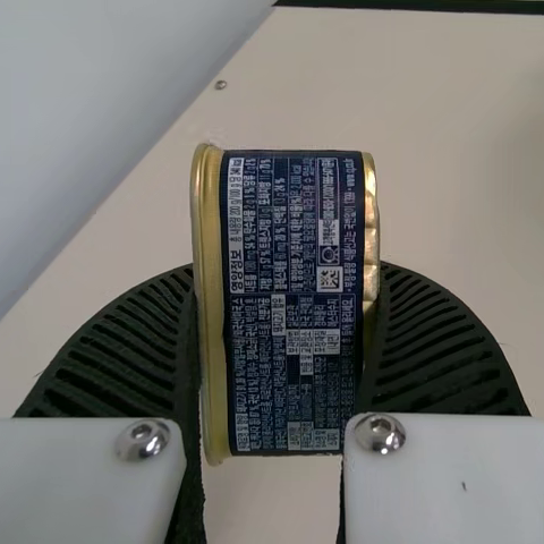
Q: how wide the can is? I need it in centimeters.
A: Approximately 4.5 cm
